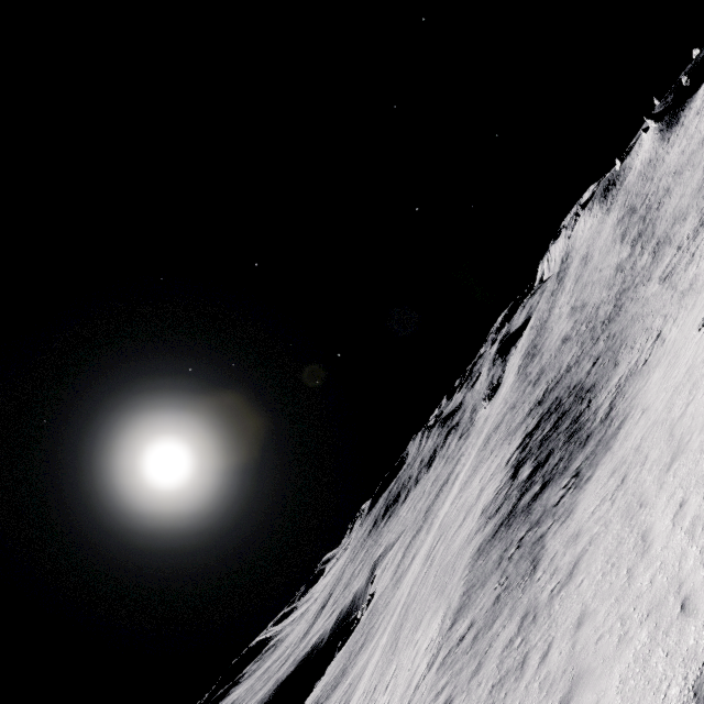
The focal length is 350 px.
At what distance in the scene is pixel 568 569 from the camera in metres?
9.66

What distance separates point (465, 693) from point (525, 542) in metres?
6.33

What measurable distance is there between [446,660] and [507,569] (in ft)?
13.2

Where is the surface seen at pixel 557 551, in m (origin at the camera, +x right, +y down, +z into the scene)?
(6.55, 6.37, 11.23)

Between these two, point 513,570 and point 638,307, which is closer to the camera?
point 513,570

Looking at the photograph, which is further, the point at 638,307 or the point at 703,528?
the point at 638,307

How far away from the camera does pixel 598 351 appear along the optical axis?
31.2 m

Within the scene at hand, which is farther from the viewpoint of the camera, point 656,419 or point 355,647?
point 355,647

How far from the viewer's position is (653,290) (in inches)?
1114

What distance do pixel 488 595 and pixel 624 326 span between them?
26117 mm

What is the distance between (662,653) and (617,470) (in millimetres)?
8701

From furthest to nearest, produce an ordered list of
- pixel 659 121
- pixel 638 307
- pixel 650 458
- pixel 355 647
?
pixel 659 121, pixel 355 647, pixel 638 307, pixel 650 458

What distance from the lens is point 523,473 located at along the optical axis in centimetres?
2305

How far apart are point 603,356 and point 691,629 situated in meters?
29.5

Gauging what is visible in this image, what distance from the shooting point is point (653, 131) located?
69.6 metres

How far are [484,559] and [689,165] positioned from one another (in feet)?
174

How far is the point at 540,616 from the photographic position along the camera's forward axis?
29.9 ft

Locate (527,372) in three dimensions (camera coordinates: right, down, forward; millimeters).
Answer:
(33831, 3924, 67875)

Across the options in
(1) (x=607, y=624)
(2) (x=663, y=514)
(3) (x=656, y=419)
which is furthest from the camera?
(3) (x=656, y=419)

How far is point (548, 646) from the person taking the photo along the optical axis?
25.1ft

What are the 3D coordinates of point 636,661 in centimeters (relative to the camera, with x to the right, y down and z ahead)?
(397, 432, 491)

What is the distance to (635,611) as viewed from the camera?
575 centimetres

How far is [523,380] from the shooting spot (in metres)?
66.1
